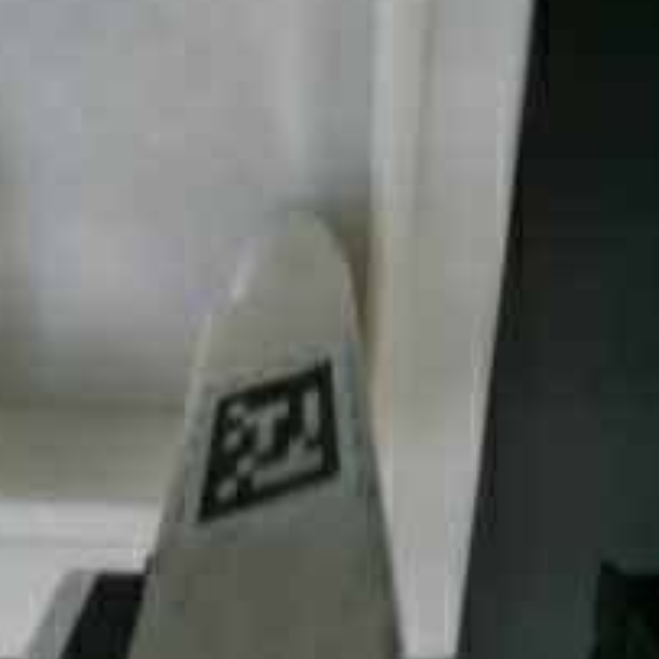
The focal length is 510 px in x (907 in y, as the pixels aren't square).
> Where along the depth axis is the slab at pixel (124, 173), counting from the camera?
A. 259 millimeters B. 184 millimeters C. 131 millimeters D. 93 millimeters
C
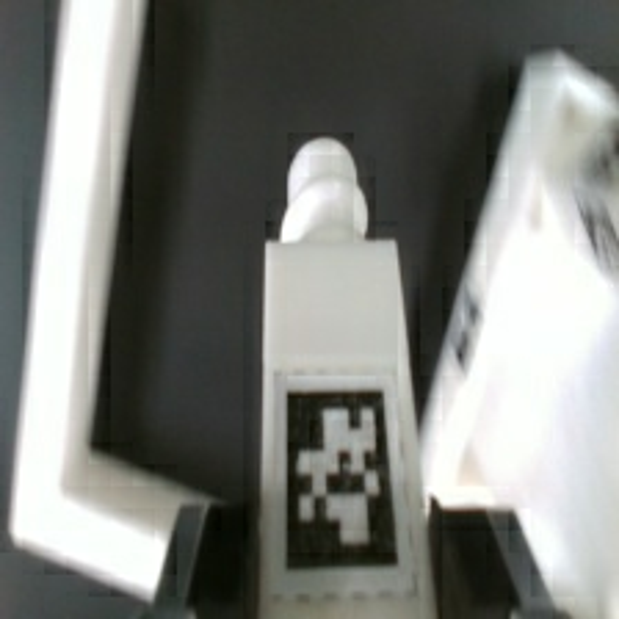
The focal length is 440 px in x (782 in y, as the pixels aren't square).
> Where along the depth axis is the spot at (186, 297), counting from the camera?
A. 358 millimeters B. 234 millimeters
B
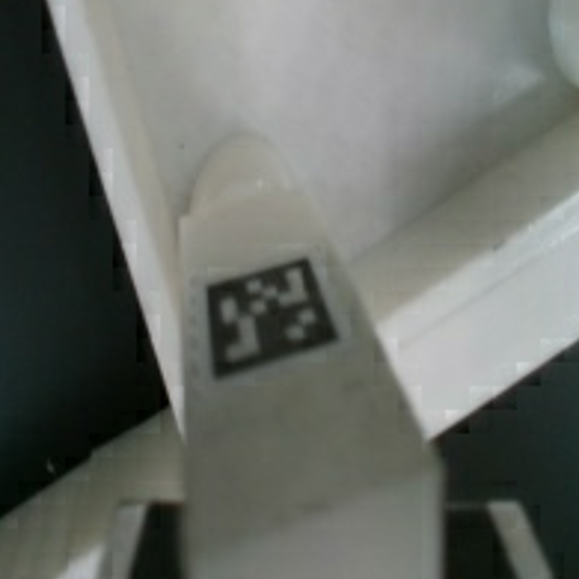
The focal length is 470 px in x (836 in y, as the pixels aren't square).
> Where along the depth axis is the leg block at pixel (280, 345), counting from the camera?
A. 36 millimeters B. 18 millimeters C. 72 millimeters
C
